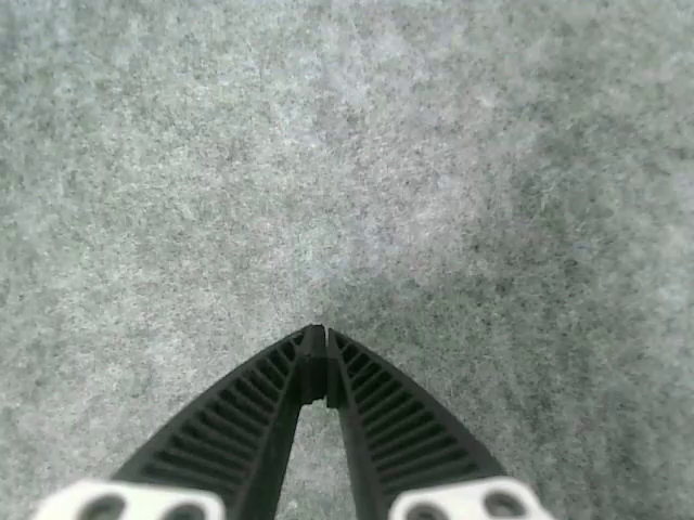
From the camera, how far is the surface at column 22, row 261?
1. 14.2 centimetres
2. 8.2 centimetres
1. 14.2 centimetres
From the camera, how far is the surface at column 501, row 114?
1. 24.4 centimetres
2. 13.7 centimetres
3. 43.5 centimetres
2. 13.7 centimetres
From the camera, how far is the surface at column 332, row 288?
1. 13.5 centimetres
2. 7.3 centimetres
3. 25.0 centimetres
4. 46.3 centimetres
1. 13.5 centimetres
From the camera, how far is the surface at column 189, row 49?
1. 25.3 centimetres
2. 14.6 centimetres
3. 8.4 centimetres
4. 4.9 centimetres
2. 14.6 centimetres
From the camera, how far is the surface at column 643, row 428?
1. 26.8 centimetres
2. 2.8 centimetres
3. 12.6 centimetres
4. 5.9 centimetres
3. 12.6 centimetres
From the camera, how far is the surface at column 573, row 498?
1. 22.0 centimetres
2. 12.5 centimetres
2. 12.5 centimetres
